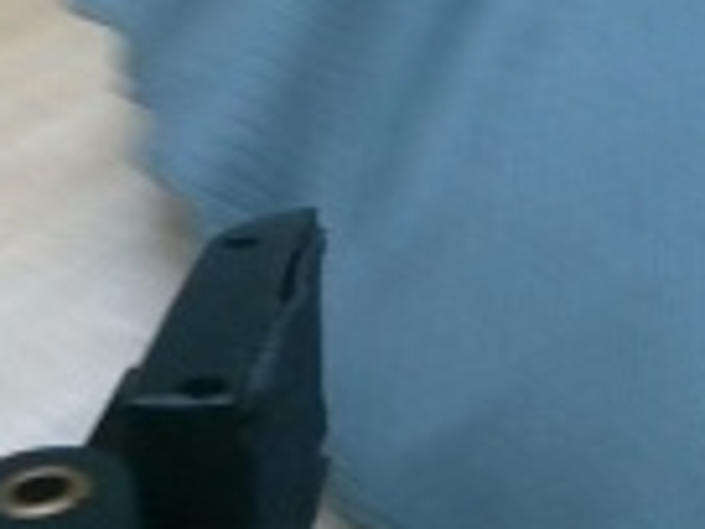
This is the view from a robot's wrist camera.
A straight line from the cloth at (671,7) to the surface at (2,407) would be 10.9 centimetres long.
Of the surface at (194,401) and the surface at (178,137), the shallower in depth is the surface at (194,401).
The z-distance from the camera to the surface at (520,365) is 13.6 centimetres.
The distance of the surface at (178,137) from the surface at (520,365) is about 5.5 centimetres.
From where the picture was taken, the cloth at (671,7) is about 16.5 centimetres away.
